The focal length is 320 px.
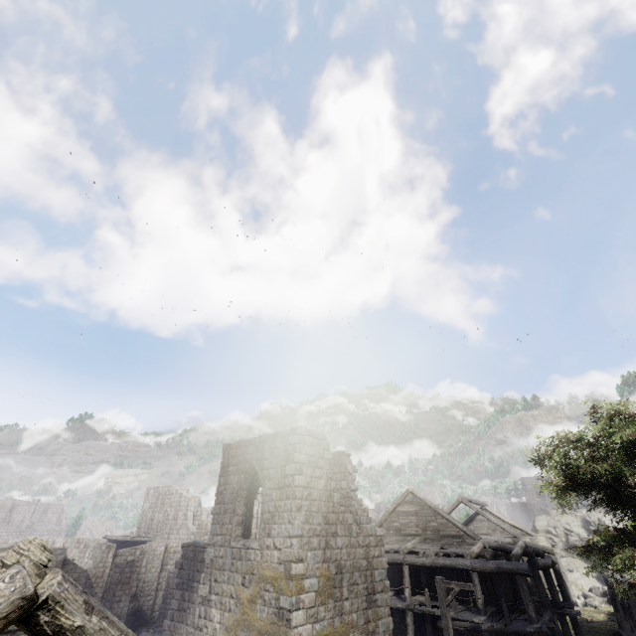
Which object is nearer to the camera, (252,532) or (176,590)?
(176,590)

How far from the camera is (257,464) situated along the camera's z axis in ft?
49.0

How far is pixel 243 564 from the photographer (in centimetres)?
1305

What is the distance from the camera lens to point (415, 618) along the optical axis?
65.8 feet

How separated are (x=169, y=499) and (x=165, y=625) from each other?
93.2 feet

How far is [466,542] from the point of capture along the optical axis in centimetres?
2000

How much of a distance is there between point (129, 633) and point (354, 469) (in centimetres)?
1593

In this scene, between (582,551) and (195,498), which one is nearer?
(582,551)

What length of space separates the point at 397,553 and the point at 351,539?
12.0 meters

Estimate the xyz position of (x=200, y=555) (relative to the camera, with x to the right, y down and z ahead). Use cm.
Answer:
(-634, 1275, 1711)

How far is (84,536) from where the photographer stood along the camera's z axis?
229ft

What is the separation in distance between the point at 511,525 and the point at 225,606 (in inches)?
1139

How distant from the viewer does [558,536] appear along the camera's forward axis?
3453 centimetres

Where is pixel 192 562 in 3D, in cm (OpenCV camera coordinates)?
(-684, 1332, 1730)

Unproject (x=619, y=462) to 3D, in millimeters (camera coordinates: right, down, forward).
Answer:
(11944, 5726, 12594)

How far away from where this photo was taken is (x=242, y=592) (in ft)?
40.9

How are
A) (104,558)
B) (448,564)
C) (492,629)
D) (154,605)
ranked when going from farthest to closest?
(154,605), (104,558), (448,564), (492,629)

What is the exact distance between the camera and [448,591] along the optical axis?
64.8ft

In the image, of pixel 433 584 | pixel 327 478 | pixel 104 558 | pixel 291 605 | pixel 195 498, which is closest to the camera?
pixel 291 605

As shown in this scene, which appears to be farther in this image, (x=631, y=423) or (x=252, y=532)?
(x=252, y=532)

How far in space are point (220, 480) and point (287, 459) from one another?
5.14 m

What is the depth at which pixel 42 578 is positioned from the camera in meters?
3.18

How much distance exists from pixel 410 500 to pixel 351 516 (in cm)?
1182
